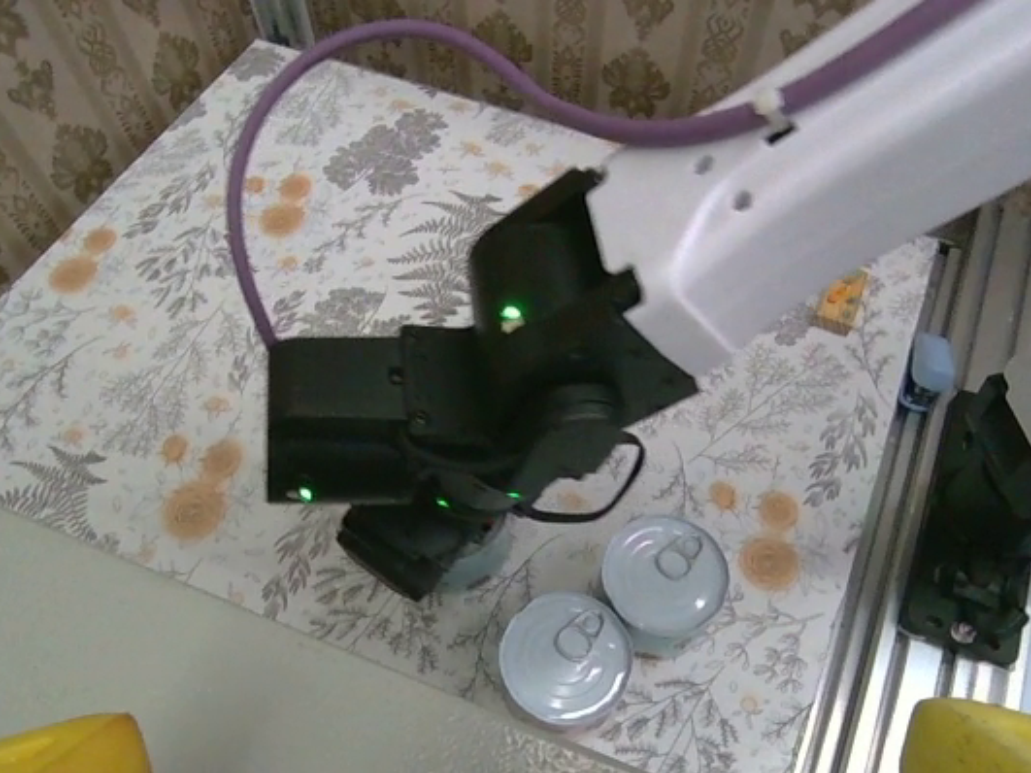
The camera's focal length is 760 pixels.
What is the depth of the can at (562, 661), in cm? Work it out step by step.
True span: about 7.4 cm
Edge pixels: (499, 661), (631, 661)
Apparent span = 631 - 499 = 132 px
Depth = focal length * true span / apparent span = 760 * 7.4 / 132 = 42.6 cm
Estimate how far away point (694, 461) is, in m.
0.548
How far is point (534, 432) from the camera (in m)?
0.259
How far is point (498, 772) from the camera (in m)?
0.125
